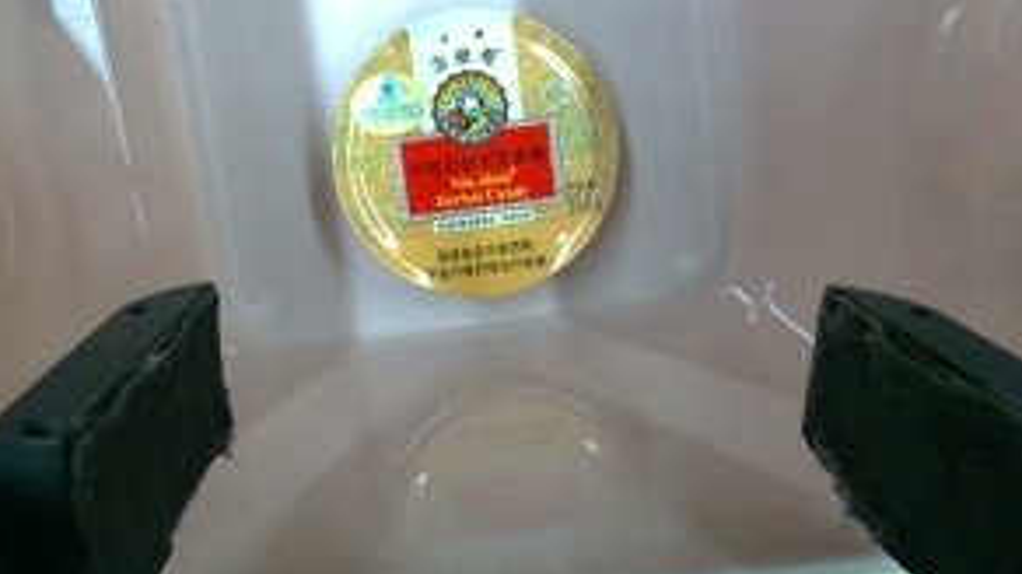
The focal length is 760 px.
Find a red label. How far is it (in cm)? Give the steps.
Location: (502, 173)
Opposite edges: (403, 181), (552, 160)
Span in the image = sqrt((552 - 403)^2 + (181 - 160)^2) = 150 px
Actual span: about 3.6 cm
Distance = focal length * actual span / span in the image = 760 * 3.6 / 150 = 18.2 cm
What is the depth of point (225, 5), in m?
0.20
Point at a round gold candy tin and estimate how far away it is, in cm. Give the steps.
Location: (477, 124)
Opposite edges: (334, 154), (617, 154)
Span in the image = 617 - 334 = 283 px
Actual span: about 6.8 cm
Distance = focal length * actual span / span in the image = 760 * 6.8 / 283 = 18.3 cm
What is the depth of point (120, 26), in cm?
19.9
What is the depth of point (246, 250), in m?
0.21
